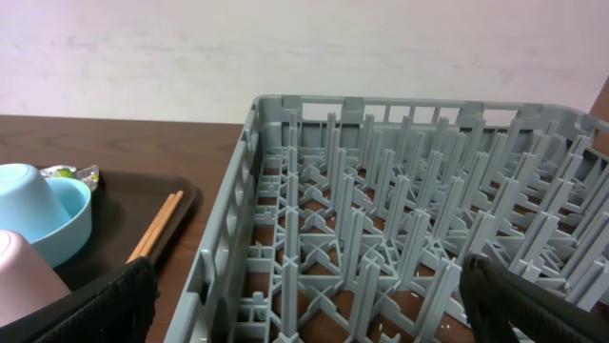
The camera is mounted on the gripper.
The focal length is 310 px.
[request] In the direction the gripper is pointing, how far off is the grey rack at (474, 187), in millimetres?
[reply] About 271 millimetres
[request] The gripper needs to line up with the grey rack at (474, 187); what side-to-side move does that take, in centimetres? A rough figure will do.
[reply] Right by 21 centimetres
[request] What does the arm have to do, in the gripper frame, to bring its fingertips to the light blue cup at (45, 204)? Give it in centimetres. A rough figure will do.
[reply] Left by 24 centimetres, down by 8 centimetres and forward by 17 centimetres
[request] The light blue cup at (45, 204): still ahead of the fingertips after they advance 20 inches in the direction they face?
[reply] No
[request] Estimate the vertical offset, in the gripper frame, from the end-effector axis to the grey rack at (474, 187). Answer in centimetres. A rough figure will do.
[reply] Down by 11 centimetres
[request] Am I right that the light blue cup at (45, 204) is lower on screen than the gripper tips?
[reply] No
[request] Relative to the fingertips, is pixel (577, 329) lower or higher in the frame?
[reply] Lower
